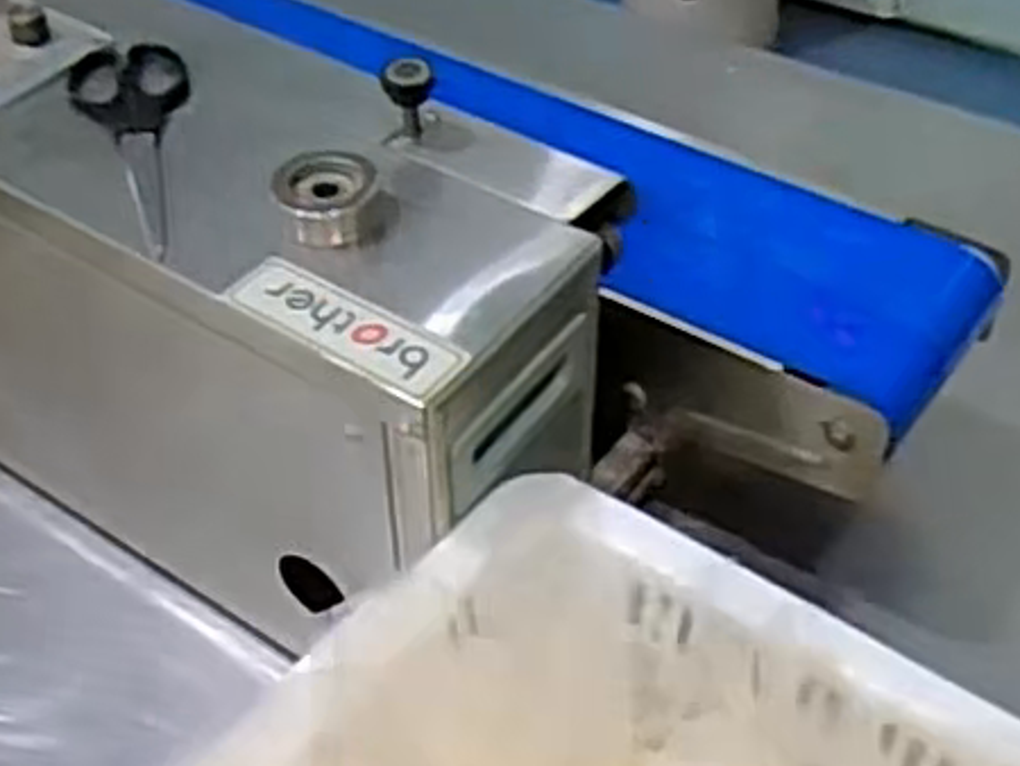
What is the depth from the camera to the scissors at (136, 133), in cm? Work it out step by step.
Edge pixels: (71, 67), (167, 252)
Real span across the view: about 9.9 cm
Apparent span = sqrt((167 - 71)^2 + (252 - 67)^2) = 208 px
Focal length: about 1440 px
Distance = focal length * real span / apparent span = 1440 * 9.9 / 208 = 68.5 cm
